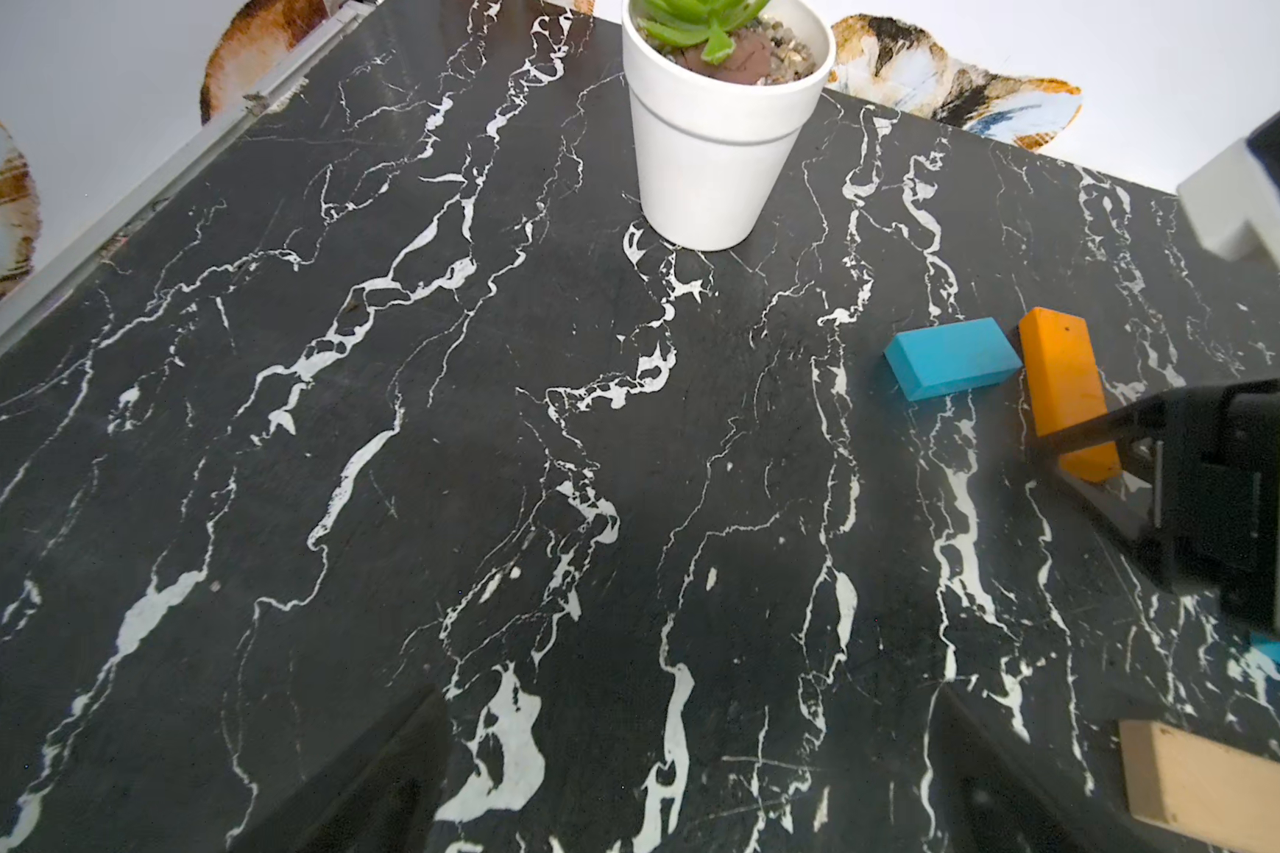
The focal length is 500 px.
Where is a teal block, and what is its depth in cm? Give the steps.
Pixel: (954, 357)
Endpoints: (945, 324), (959, 390)
Span in pixels = √((959 − 945)² + (390 − 324)²) = 67 px
Actual span ≈ 3.3 cm
Depth = focal length × actual span ÷ span in pixels = 500 × 3.3 ÷ 67 = 24.6 cm
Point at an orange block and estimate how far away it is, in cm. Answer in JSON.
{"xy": [1062, 372], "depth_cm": 24.5}
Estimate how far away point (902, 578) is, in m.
0.203
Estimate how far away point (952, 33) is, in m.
0.344
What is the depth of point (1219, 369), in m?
0.285
